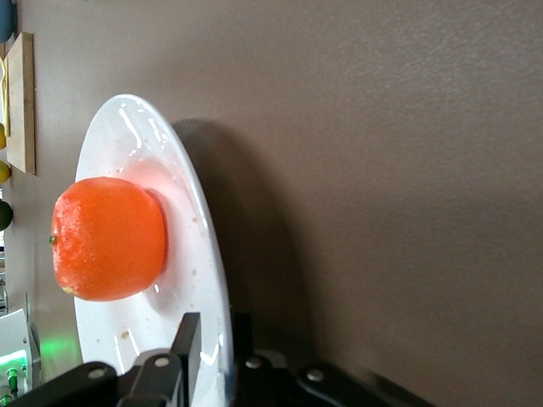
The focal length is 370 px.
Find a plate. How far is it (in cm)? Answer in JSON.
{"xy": [130, 143], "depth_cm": 21.4}
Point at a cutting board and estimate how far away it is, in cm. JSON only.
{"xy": [18, 61], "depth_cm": 66.0}
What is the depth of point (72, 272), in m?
0.188
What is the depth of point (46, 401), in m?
0.098
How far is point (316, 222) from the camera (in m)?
0.136
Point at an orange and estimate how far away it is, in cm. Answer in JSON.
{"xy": [107, 239], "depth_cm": 18.8}
